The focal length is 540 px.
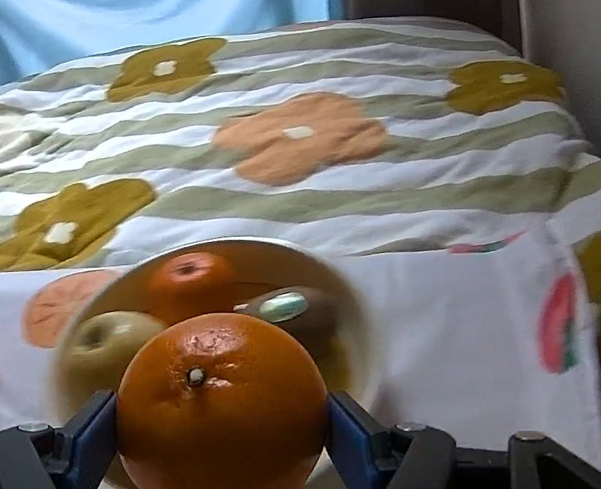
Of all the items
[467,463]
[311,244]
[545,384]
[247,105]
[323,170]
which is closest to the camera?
[467,463]

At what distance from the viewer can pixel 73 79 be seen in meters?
1.238

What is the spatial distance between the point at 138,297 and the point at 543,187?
22.50 inches

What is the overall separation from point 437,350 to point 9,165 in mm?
970

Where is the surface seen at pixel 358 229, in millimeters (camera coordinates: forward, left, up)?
(700, -75, 19)

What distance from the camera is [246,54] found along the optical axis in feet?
3.792

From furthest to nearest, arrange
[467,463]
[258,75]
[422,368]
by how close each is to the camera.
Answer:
[258,75], [422,368], [467,463]

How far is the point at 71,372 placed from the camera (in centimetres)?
27.1

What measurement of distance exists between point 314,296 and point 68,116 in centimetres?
100.3

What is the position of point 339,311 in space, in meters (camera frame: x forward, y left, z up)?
(0.322, -0.023, -0.039)

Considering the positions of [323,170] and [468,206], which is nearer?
[468,206]

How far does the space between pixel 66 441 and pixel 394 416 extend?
9.07 inches

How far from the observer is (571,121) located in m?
0.812

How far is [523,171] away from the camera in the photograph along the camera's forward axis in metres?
0.726

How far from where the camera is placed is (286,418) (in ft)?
0.381

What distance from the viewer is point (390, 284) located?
1.233 ft

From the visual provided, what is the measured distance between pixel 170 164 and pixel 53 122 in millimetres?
423

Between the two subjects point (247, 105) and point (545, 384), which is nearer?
point (545, 384)

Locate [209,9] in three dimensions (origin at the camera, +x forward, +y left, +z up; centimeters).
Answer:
(151.6, 25.1, 70.5)

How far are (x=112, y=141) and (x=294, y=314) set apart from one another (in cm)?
78.0

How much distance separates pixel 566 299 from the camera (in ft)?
1.019

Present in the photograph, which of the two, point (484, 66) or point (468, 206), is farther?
point (484, 66)

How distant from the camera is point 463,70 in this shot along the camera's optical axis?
1.013 m
